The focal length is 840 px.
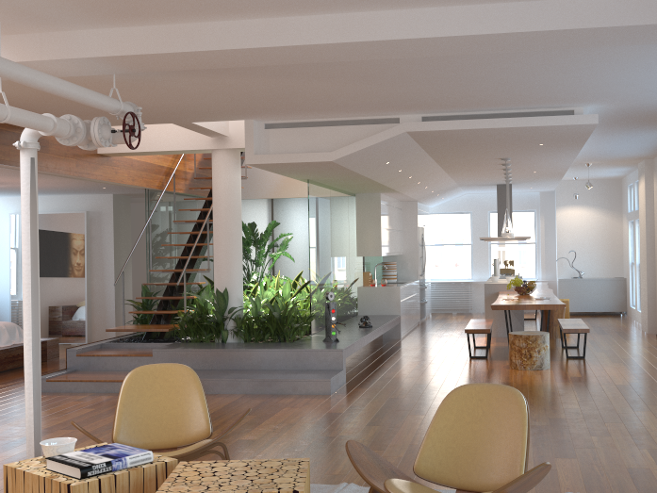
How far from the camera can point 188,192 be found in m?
12.6

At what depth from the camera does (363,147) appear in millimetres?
8108

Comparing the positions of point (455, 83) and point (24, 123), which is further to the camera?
point (455, 83)

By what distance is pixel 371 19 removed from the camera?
4901mm

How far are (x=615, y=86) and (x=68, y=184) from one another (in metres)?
7.52

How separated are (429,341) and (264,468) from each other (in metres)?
9.16

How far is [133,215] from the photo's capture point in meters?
14.7

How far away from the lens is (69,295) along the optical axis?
1346 centimetres

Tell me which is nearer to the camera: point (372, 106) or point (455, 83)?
point (455, 83)

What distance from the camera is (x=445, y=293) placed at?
17.8m

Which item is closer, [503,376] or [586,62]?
[586,62]

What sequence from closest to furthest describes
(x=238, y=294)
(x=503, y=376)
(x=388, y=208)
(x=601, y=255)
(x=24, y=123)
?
(x=24, y=123) → (x=503, y=376) → (x=238, y=294) → (x=388, y=208) → (x=601, y=255)

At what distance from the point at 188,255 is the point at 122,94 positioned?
4679mm

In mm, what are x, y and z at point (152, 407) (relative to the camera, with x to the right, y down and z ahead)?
(-1025, 941, 4956)

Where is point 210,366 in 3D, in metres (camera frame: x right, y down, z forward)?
(-1.25, 1.27, 8.99)

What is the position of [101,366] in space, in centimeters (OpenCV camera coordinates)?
(-246, 130, 926)

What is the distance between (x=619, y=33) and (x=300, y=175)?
5.39 meters

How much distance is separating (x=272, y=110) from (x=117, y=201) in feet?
21.1

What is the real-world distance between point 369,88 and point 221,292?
12.2ft

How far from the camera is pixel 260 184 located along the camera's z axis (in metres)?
14.0

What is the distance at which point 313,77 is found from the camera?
250 inches

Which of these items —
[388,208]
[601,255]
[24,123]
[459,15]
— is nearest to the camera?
[459,15]

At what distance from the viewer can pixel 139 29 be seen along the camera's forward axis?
522 centimetres
